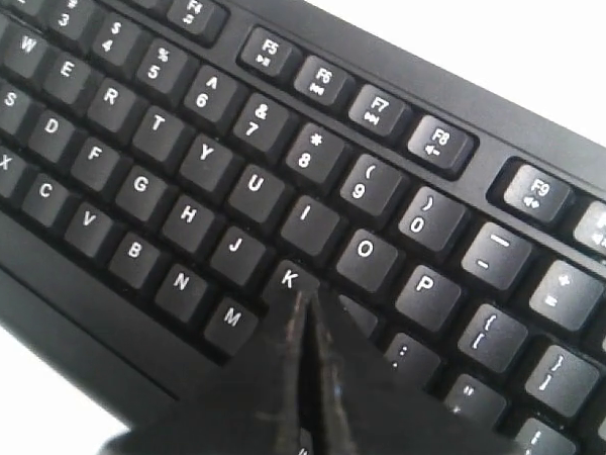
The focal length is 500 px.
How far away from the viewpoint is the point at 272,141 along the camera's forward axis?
0.148 meters

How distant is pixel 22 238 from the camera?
0.552ft

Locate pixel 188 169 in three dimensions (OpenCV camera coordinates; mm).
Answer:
(-36, -18, 154)

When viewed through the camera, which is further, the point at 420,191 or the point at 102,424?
the point at 102,424

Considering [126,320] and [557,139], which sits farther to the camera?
[126,320]

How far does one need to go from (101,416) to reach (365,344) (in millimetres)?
130

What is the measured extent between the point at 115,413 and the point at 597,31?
0.638 feet

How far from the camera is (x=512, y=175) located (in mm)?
132

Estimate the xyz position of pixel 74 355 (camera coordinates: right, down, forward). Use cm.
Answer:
(-7.6, 4.2, 16.8)

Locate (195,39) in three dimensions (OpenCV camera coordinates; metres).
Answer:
(-0.034, -0.059, 0.156)

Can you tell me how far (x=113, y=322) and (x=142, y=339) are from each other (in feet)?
0.038

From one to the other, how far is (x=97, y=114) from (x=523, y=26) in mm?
140

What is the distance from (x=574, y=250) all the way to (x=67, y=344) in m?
0.157

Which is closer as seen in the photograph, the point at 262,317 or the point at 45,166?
the point at 262,317

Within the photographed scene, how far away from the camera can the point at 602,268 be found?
0.131 metres

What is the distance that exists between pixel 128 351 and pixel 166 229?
0.134 feet

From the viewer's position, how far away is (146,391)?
160 millimetres

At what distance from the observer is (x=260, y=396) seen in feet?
0.230

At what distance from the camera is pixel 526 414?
132 millimetres

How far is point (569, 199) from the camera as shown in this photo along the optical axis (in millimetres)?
130

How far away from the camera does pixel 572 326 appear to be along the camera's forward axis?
0.128 metres
